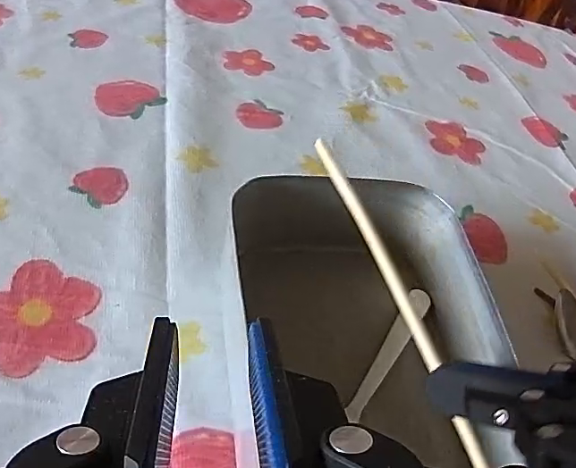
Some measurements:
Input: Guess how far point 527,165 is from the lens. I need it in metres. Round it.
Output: The camera is 0.44 m from point 527,165.
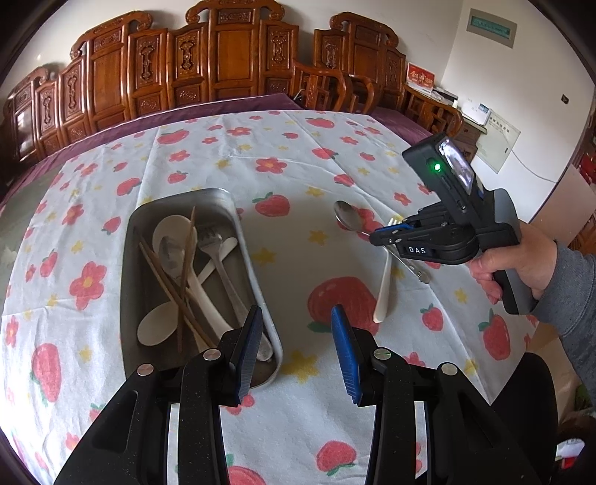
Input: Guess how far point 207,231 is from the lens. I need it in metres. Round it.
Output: The camera is 0.25 m from point 207,231.
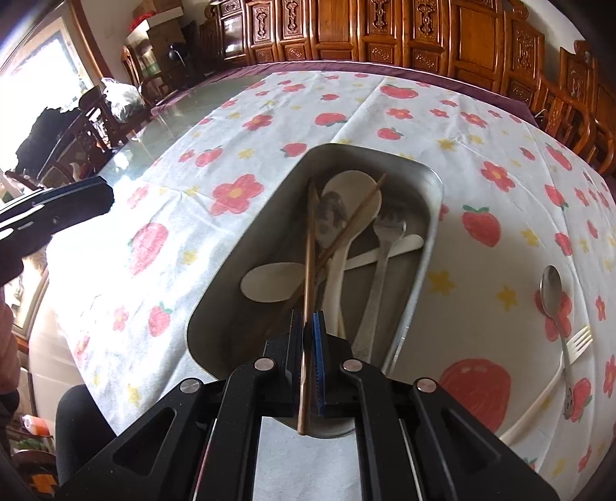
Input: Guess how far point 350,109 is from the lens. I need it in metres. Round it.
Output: The camera is 0.34 m from point 350,109.
